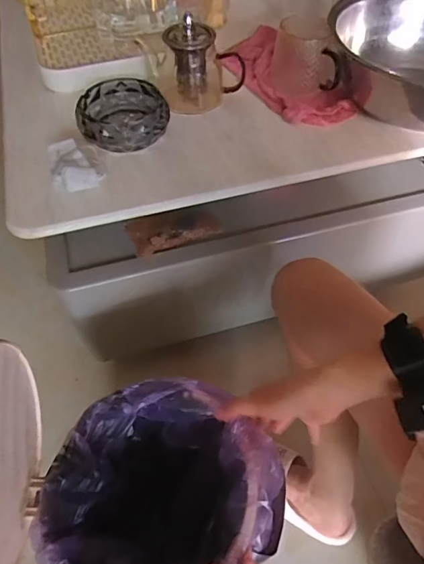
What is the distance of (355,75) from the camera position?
24.77 inches

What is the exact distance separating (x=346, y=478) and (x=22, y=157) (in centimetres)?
66.1

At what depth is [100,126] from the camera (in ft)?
1.843

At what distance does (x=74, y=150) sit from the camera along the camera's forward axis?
0.545 meters

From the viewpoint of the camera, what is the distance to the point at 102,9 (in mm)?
709

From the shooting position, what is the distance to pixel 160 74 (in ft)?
2.154

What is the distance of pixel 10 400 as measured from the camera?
43.8 cm

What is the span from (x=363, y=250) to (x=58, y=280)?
1.711 ft

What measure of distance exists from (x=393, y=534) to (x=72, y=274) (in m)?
0.534

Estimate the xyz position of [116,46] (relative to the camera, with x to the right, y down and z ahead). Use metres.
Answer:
(-0.159, -0.392, 0.717)

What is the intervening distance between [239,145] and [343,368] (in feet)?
1.148

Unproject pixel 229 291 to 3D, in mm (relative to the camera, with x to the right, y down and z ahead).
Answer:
(32, 18, 781)

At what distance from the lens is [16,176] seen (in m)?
0.574

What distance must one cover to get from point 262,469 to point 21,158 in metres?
0.503

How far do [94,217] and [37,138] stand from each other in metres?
0.199

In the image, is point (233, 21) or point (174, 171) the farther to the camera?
point (233, 21)

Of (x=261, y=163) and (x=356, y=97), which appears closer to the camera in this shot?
(x=261, y=163)

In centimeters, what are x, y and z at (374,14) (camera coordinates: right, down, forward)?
(26.9, -44.3, 71.2)

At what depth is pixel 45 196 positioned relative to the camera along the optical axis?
0.544 meters

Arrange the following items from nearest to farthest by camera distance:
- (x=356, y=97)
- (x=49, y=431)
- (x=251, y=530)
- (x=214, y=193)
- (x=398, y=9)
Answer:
(x=251, y=530)
(x=214, y=193)
(x=356, y=97)
(x=398, y=9)
(x=49, y=431)

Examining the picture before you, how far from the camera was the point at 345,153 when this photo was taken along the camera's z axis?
0.597 metres

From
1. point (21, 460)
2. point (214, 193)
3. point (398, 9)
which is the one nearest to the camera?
point (21, 460)

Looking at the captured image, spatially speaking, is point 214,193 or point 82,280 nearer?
point 214,193
